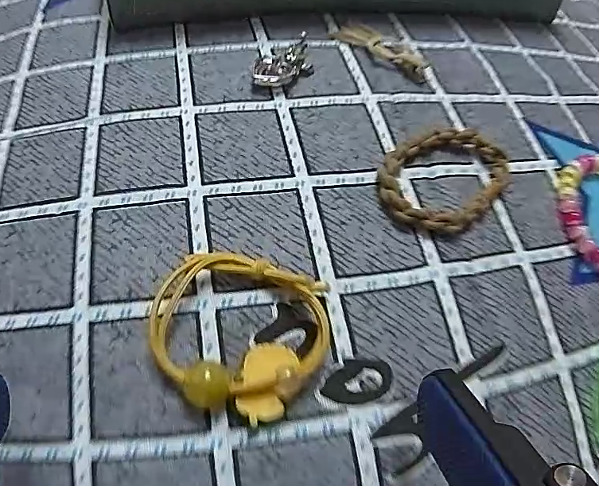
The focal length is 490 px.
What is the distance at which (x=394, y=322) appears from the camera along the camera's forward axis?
0.510ft

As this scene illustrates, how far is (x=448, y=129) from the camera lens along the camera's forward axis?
0.651ft

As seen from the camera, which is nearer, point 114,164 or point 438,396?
point 438,396

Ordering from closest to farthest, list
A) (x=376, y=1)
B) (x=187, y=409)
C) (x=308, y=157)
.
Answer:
(x=187, y=409), (x=308, y=157), (x=376, y=1)

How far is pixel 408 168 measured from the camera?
191mm

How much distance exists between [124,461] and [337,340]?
2.85 inches

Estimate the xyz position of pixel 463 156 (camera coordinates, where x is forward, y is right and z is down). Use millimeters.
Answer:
(201, 71, -36)

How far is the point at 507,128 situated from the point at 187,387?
0.183 meters

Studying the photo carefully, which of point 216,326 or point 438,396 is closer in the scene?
point 438,396

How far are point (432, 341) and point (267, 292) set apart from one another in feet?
0.184

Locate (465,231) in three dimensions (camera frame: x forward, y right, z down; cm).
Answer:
(17.9, 6.3, -0.4)

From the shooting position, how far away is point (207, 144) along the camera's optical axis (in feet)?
0.609

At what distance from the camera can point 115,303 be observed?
0.475 ft

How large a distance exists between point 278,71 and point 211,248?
9.5 centimetres

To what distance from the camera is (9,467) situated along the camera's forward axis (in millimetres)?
112

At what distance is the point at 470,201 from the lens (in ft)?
0.608

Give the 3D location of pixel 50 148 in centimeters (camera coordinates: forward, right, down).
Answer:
(17.6, -9.8, -3.8)

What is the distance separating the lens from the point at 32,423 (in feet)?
0.396

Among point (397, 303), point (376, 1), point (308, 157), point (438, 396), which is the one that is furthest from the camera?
point (376, 1)

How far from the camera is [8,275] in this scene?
0.475ft

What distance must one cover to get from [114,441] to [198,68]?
16.2 cm

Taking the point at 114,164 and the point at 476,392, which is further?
the point at 114,164

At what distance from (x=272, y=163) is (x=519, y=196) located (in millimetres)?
105
